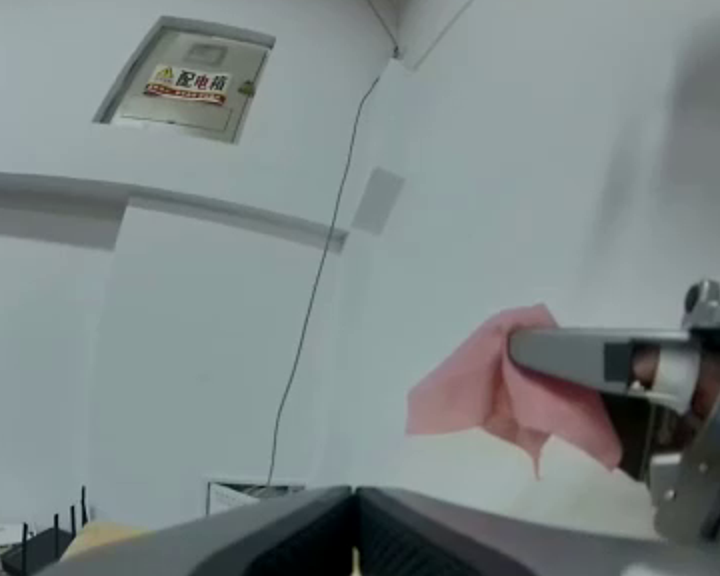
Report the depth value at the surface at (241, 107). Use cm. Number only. 91.8
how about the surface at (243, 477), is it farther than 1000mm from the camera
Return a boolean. False
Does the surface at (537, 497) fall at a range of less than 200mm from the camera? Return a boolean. False
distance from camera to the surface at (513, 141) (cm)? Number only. 52.5
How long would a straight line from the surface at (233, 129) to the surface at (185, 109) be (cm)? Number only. 17.9
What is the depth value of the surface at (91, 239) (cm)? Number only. 74.7
